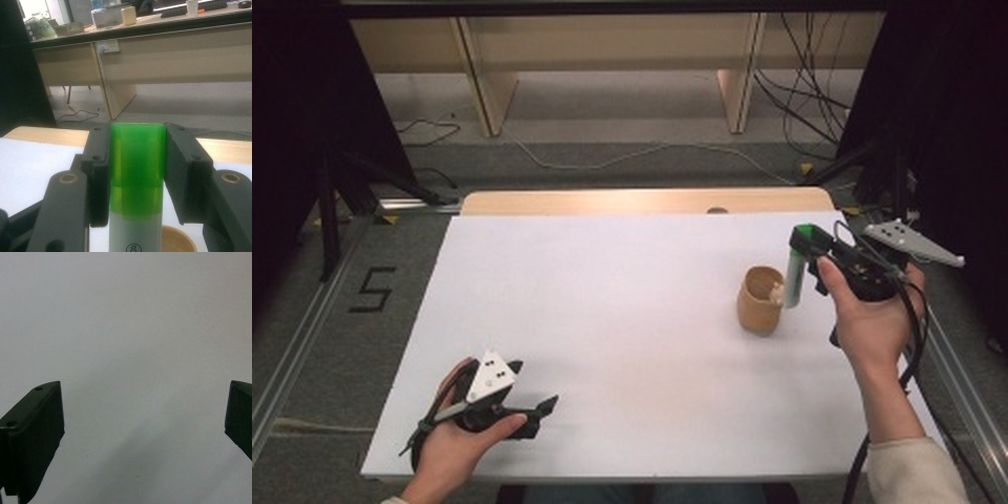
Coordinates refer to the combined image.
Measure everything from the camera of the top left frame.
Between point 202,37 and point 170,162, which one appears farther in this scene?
point 202,37

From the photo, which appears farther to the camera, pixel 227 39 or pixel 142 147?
pixel 227 39

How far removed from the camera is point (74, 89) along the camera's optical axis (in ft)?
9.530

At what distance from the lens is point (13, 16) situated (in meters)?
1.329

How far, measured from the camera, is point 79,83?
194.6 centimetres

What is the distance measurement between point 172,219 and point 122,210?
0.267 meters

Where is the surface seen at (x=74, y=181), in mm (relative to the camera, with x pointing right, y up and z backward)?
(-16, -17, -68)

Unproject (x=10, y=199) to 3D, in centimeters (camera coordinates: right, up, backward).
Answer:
(-21.4, -13.6, -41.6)

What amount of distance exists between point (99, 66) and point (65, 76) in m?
0.366

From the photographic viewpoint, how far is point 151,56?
5.257ft

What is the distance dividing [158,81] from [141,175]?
5.438 ft

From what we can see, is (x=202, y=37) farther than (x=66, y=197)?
Yes

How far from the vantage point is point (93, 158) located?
75 mm

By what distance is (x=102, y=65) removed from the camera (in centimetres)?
177.6

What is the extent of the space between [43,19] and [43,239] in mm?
2197

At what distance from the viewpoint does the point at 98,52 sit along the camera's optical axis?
1.707 m

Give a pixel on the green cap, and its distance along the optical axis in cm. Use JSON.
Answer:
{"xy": [136, 162], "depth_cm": 9.2}

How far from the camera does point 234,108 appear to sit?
1.860 metres
